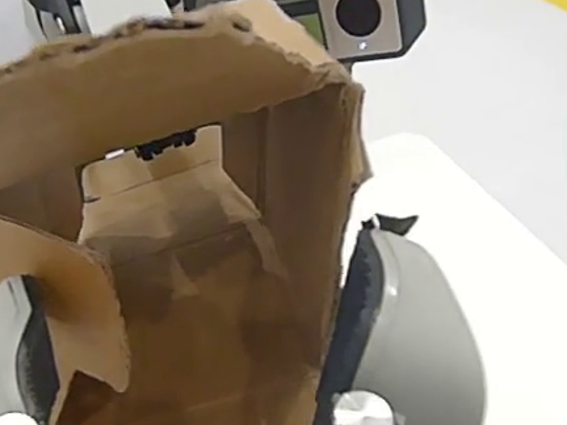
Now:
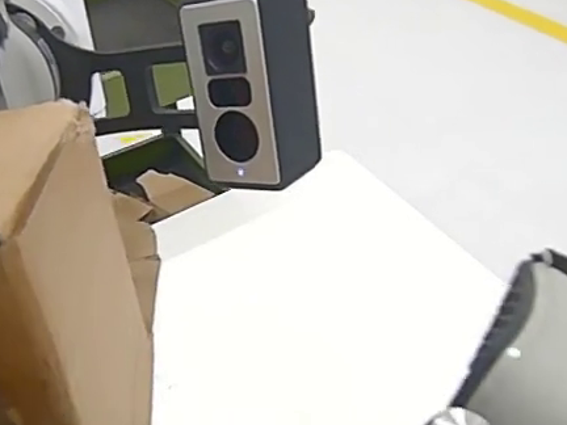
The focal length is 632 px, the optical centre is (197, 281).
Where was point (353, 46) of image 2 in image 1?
[434, 45]
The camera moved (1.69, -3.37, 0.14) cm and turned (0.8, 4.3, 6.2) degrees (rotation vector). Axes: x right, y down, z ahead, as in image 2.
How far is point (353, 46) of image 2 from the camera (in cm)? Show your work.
In image 1: (434, 45)
Lens distortion: too large to triangulate
Depth by eye ≈ 231.0 cm
